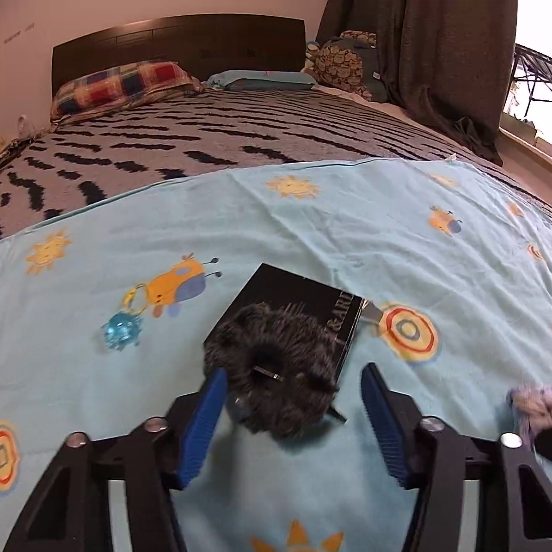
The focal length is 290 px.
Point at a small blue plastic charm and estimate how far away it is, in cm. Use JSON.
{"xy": [123, 328], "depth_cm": 16.4}
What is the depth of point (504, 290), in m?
0.215
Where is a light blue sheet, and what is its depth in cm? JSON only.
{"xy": [485, 289], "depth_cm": 21.5}
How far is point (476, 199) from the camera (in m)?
0.375
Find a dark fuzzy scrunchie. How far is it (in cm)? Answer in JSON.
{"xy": [288, 345], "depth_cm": 12.8}
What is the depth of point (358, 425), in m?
0.136
